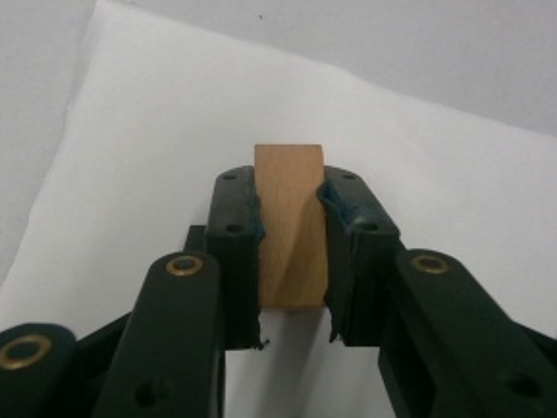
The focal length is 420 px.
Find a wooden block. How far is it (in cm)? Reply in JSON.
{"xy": [288, 162], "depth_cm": 10.2}
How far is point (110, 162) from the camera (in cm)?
11.5
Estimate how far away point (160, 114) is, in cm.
11.8
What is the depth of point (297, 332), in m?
0.103
